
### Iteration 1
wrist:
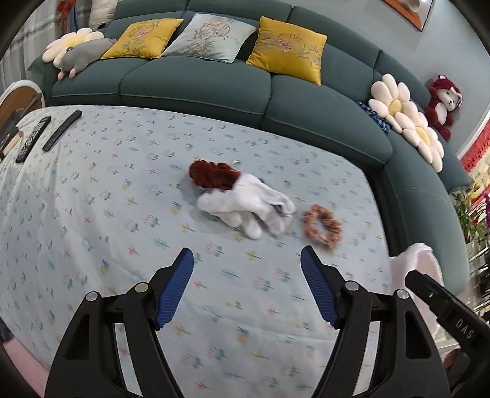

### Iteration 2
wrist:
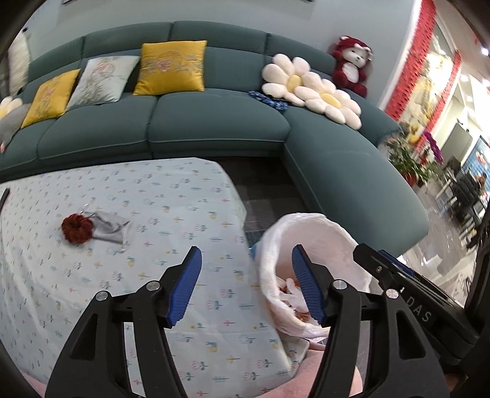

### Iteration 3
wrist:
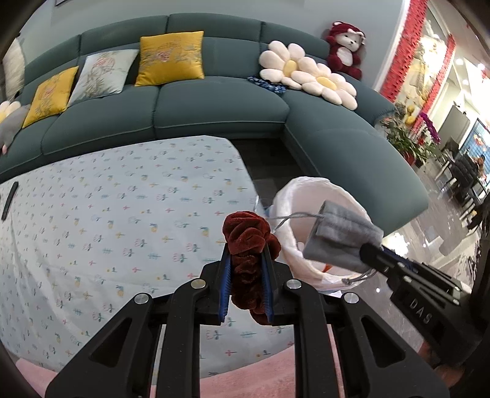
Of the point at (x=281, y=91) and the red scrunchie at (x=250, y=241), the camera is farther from the point at (x=281, y=91).
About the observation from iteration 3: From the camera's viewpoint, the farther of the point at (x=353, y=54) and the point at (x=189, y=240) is the point at (x=353, y=54).
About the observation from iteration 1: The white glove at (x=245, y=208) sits 0.25 m from the camera.
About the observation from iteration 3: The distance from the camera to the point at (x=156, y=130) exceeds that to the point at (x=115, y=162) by 0.37 m.
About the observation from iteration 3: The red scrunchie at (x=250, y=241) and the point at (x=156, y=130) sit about 0.86 m from each other.
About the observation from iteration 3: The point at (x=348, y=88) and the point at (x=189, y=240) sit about 1.52 m from each other.
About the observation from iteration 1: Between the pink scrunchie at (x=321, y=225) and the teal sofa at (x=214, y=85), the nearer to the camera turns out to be the pink scrunchie.
